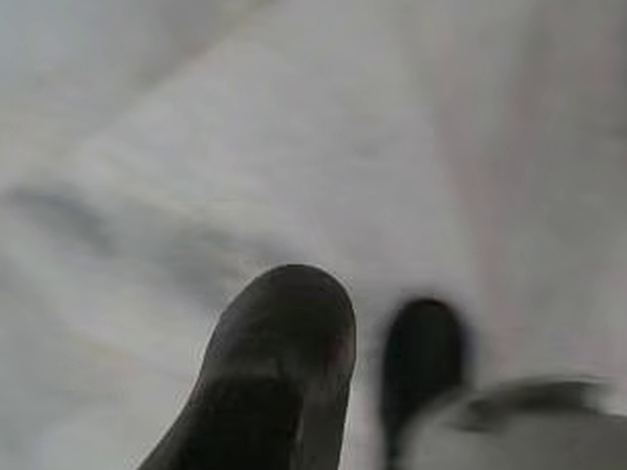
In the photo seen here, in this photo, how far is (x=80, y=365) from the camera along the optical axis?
66.3 cm

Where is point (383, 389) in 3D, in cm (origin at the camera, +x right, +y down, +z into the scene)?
(5.5, 12.1, 63.5)

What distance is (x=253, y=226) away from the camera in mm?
648

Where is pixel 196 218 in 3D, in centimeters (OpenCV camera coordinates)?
(-8.7, -1.1, 65.3)

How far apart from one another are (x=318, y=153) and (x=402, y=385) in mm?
188

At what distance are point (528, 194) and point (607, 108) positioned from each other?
0.091m

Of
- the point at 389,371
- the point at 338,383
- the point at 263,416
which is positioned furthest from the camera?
the point at 389,371

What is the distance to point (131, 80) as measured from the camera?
2.165 ft

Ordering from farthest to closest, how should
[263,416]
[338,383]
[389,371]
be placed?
[389,371]
[338,383]
[263,416]

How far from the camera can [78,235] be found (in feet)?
2.178

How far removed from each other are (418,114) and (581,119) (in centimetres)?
12.6

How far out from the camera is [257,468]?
2.51 inches

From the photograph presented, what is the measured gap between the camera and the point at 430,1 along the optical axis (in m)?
0.634

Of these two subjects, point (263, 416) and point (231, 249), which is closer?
point (263, 416)

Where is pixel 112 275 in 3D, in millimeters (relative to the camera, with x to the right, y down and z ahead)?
(-150, 33, 660)

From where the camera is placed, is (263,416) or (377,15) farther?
(377,15)

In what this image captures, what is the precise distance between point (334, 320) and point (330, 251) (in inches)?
21.41

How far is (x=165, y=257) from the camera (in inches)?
25.80

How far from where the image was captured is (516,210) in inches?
24.58

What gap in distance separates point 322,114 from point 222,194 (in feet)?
0.318

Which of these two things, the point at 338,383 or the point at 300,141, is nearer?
the point at 338,383

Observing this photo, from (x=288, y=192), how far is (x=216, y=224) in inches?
2.35

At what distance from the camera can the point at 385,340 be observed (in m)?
0.635
